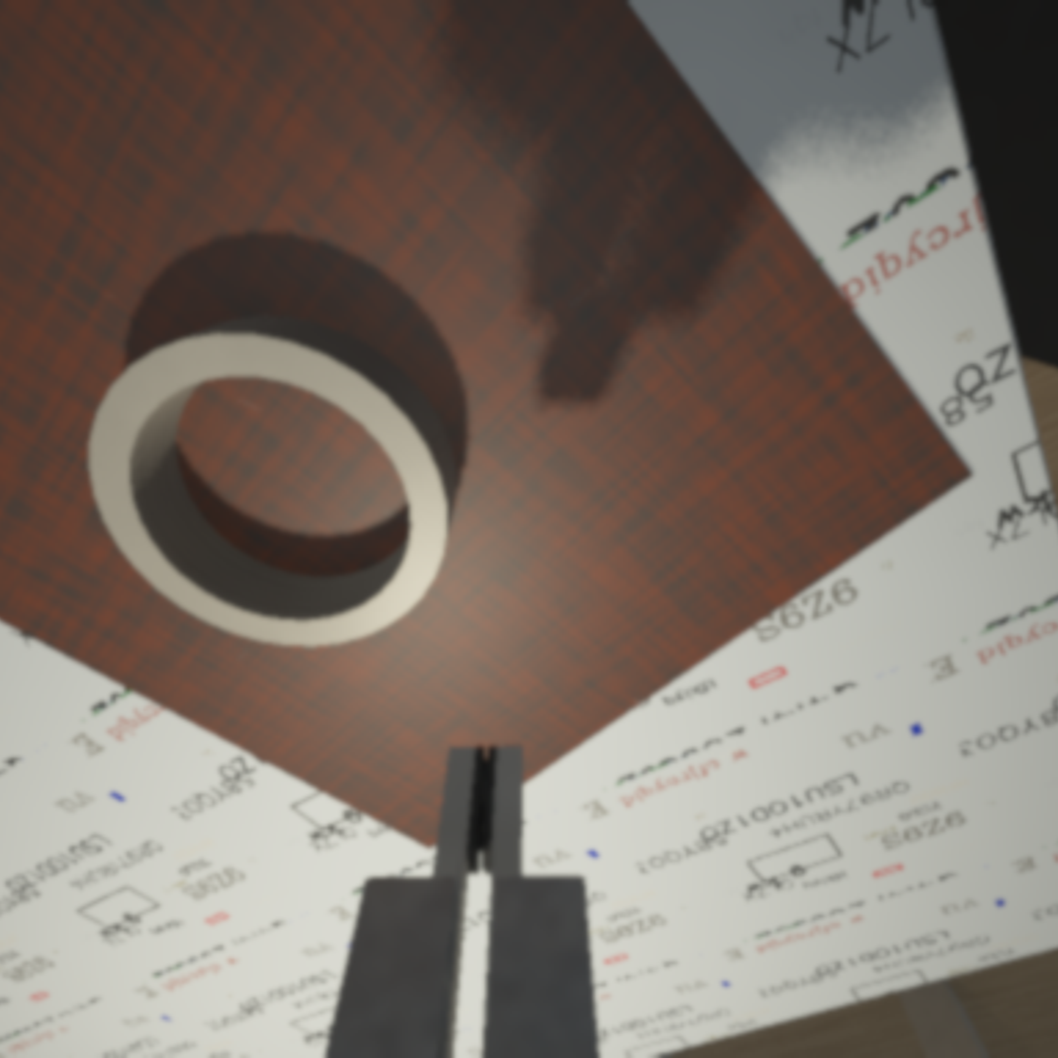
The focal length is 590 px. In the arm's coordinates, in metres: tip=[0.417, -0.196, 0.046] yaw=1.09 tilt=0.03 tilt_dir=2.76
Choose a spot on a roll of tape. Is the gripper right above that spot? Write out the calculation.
Roll of tape: at (213, 563)
Where the gripper would land: (501, 566)
Gap right in the picture ≈ -0.090 m
Gap up in the picture ≈ 0.010 m
Picture right, in the arm's axes = (cos(yaw), sin(yaw)) = (cos(1.09), sin(1.09)) = (0.462, 0.887)
Picture up, in the arm's axes = (-sin(yaw), cos(yaw)) = (-0.887, 0.462)
Move = gap right × picture right + gap up × picture up = -0.090 × (0.462, 0.887) + 0.010 × (-0.887, 0.462) = (-0.050, -0.075) m
Goal = tip + move = (0.417, -0.196) + (-0.050, -0.075) = (0.367, -0.271) m
Distance to move = √((-0.050)² + (-0.075)²) = 0.090 m
Lined up (within 0.02 m)? 0.090 ≥ 0.02, so no
